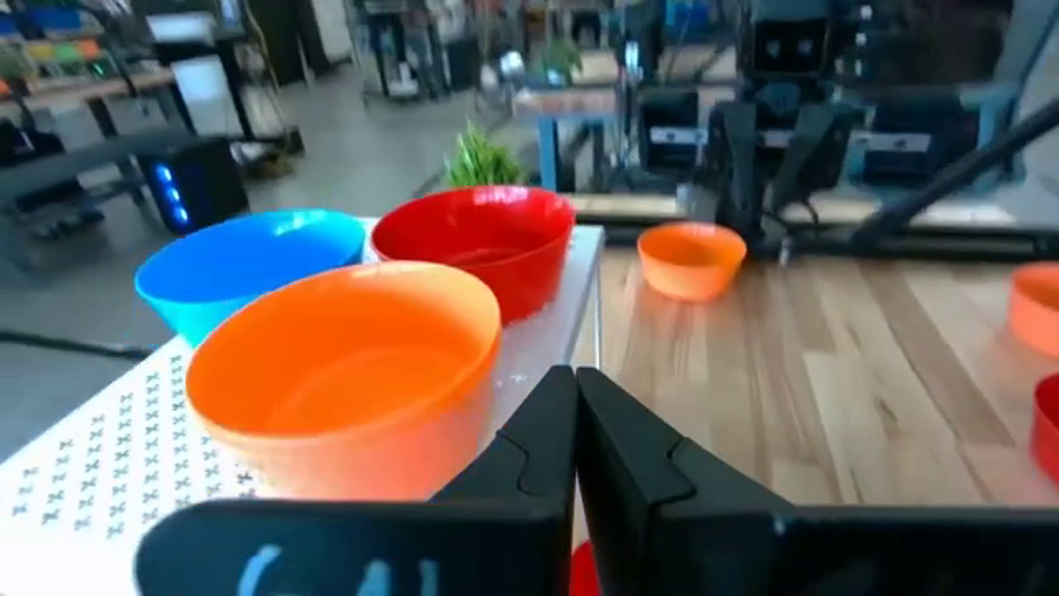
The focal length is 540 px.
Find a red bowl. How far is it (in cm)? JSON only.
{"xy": [490, 230], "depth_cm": 36.7}
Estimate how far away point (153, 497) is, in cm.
21.3
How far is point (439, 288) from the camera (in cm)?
24.9
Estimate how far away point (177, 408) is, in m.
0.26
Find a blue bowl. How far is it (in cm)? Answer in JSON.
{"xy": [258, 250], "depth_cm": 33.8}
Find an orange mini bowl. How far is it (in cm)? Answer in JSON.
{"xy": [692, 254], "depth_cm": 63.9}
